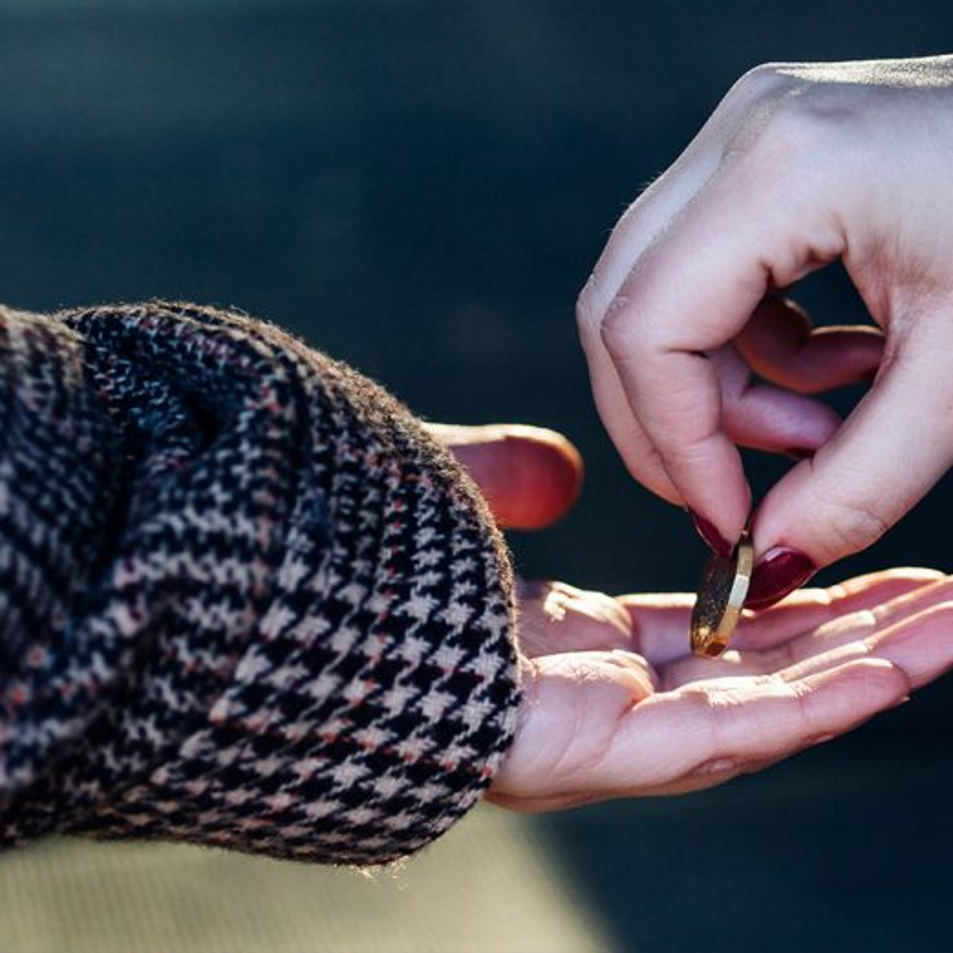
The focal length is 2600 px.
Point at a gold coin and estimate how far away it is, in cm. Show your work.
Pixel: (721, 599)
Edges: (701, 653), (745, 531)
Span in the image = √((745 − 701)² + (653 − 531)²) = 130 px
Physical span ≈ 2.2 cm
Distance = focal length × physical span / span in the image = 2600 × 2.2 / 130 = 44.0 cm
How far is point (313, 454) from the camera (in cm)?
38.9
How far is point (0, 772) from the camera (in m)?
0.352
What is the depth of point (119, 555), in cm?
36.4
